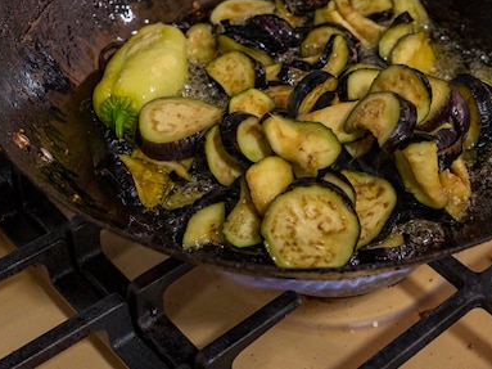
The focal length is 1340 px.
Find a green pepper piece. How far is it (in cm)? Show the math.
Position in the image: (140, 76)
Endpoints: (103, 122), (177, 28)
Span in pixels = √((177 − 103)² + (122 − 28)²) = 120 px
Physical span ≈ 6.6 cm
Distance = focal length × physical span / span in pixels = 1340 × 6.6 / 120 = 73.7 cm
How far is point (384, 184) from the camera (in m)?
0.67
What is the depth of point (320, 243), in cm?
63.4
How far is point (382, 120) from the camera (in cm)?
67.5
